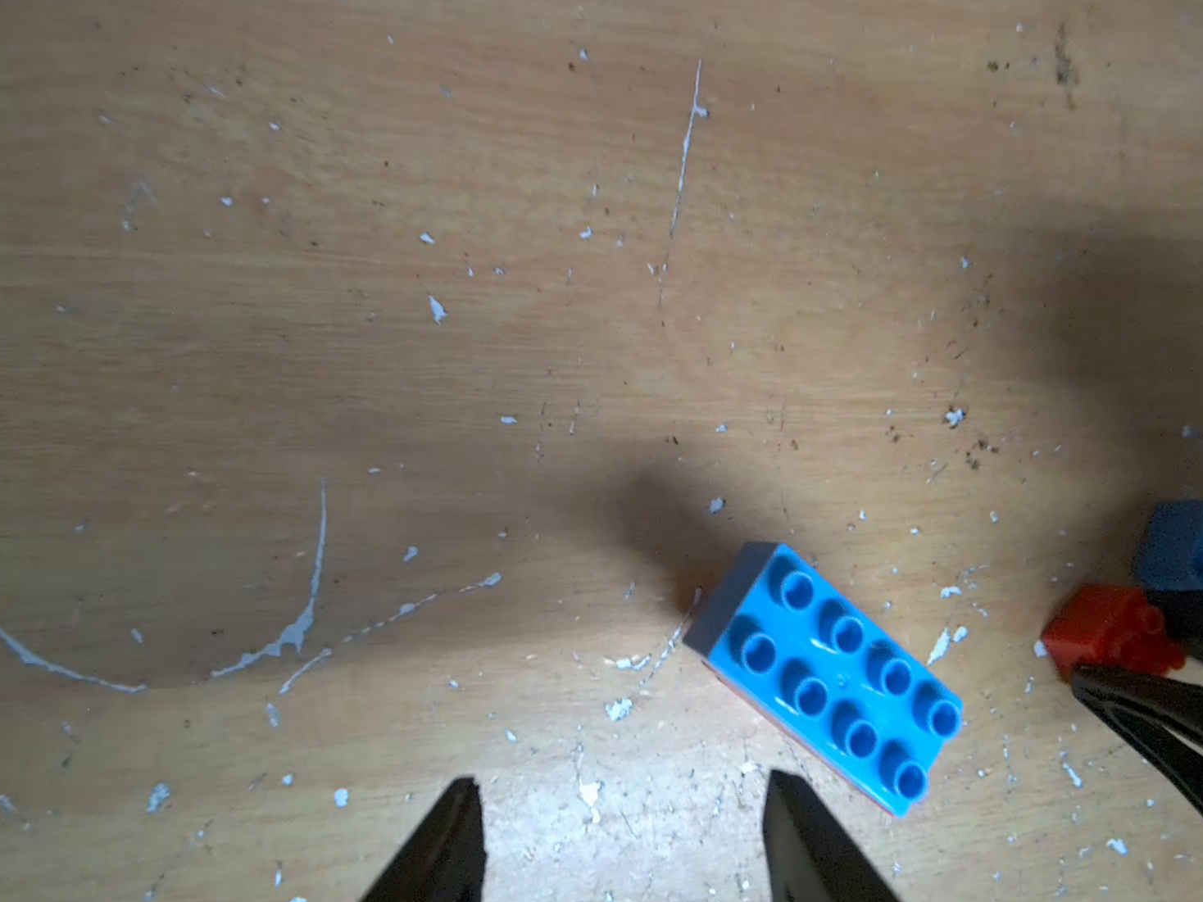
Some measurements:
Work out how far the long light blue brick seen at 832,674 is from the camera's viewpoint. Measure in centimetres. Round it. Around 15 centimeters
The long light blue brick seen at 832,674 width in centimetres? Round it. Around 4 centimeters
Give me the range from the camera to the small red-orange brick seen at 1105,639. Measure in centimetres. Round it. Around 20 centimeters
